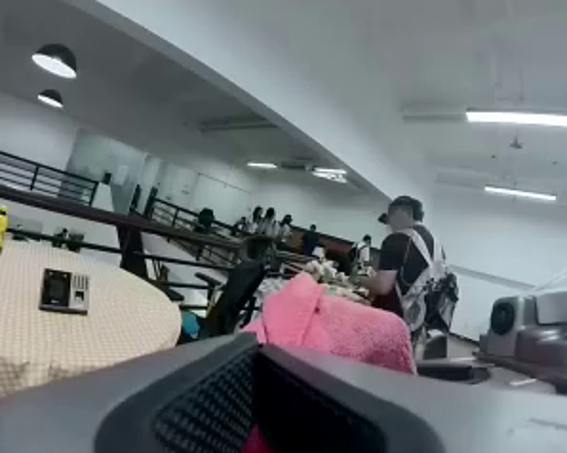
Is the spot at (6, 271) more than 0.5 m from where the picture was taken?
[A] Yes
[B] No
[A] Yes
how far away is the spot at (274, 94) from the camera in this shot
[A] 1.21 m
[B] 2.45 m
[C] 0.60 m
[B] 2.45 m
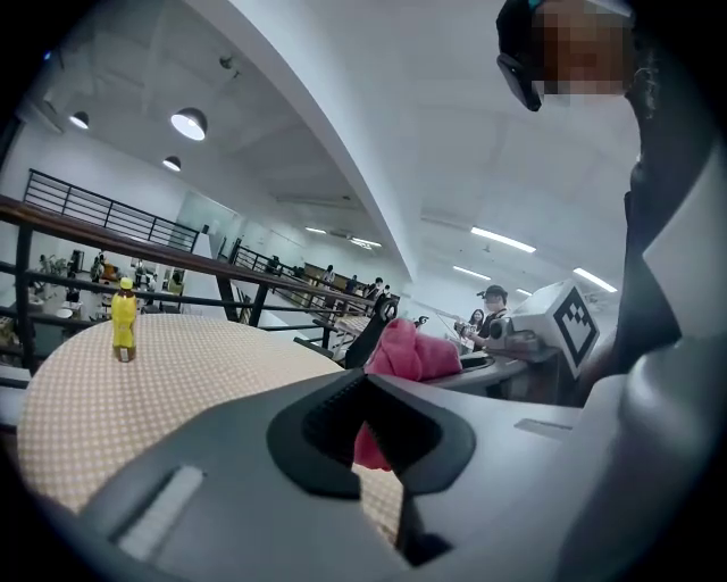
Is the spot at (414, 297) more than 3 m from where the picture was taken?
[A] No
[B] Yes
[B] Yes
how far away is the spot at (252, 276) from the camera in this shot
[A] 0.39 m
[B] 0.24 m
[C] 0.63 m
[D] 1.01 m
[D] 1.01 m
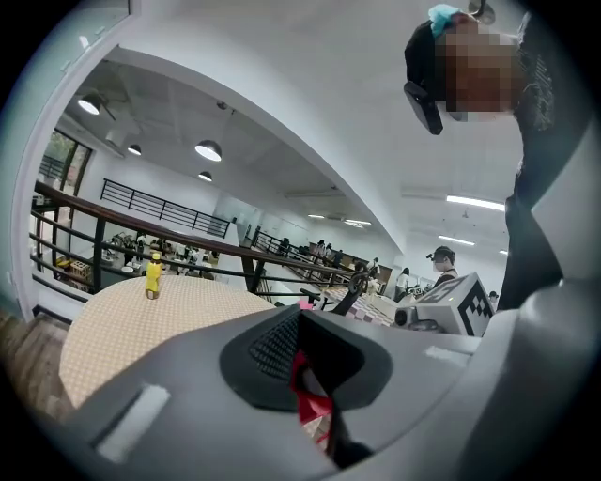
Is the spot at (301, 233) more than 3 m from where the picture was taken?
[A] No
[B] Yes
[B] Yes
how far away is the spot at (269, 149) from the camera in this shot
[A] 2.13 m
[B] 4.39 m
[B] 4.39 m
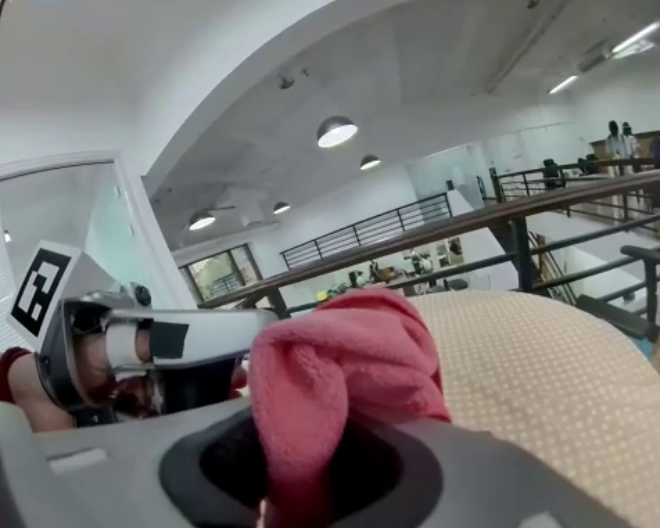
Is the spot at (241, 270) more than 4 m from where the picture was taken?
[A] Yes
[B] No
[A] Yes
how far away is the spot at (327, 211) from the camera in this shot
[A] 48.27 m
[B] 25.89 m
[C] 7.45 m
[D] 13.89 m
[C] 7.45 m
